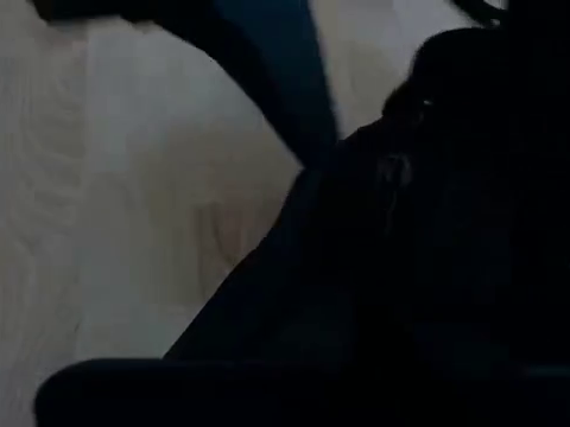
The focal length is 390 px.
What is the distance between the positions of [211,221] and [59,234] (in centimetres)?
5.8

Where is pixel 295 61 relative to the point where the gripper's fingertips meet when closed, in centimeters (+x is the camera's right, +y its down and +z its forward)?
(-1.8, -6.5, 1.1)

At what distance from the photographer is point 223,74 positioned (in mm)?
206

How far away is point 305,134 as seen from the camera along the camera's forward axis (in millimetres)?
121

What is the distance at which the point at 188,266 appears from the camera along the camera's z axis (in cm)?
16.3

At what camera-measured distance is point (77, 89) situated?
0.618 ft

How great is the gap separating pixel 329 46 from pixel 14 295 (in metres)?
0.20

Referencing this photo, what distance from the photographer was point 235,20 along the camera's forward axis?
0.341 ft

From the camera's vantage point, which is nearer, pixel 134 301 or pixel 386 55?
pixel 134 301

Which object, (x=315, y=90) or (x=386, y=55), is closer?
(x=315, y=90)

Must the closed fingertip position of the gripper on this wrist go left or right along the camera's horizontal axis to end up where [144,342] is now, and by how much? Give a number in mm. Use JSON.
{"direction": "left", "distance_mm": 73}

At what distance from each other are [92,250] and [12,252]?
27mm

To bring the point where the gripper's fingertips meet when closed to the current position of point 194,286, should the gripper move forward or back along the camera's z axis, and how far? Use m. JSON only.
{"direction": "forward", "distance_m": 0.052}

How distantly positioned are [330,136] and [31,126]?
0.14m

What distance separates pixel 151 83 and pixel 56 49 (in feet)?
0.15

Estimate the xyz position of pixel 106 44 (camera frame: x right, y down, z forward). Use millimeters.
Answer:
(-89, -85, 203)

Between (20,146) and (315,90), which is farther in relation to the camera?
(20,146)

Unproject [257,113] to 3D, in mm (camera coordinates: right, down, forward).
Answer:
(-14, -51, 200)

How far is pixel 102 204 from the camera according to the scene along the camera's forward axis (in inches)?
6.60

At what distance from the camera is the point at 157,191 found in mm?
174

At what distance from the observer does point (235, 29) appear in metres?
0.10

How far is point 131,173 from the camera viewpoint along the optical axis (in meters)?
0.18

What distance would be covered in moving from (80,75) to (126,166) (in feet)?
0.18

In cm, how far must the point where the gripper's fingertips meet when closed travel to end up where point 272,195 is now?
8.4

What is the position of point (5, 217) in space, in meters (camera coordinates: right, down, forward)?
(-0.108, 0.002, 0.160)
